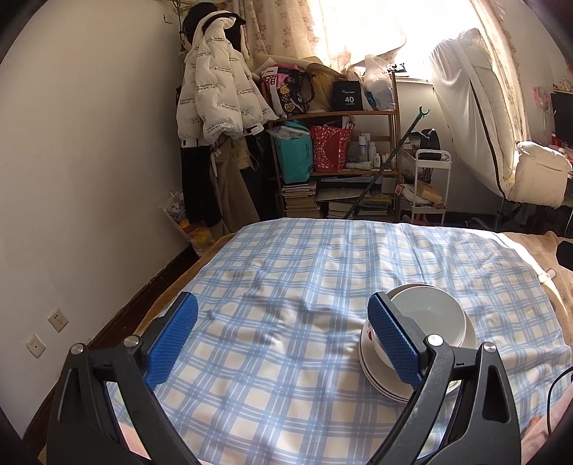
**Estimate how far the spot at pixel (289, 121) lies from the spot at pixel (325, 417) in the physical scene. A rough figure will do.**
About 1.18 meters apart.

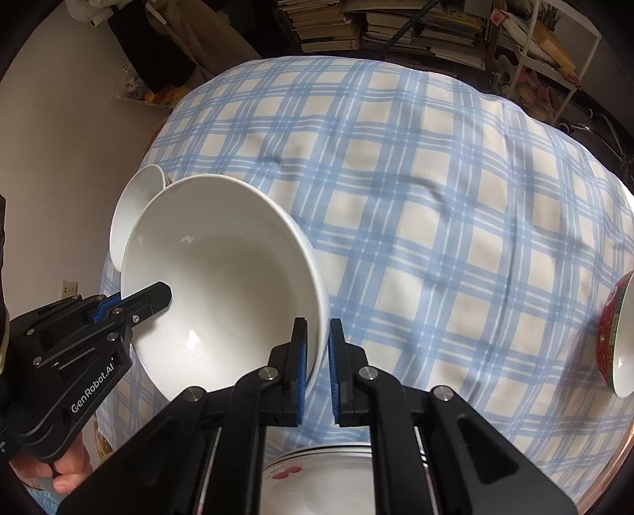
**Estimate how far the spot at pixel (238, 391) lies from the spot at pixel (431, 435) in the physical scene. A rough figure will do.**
About 0.06 meters apart.

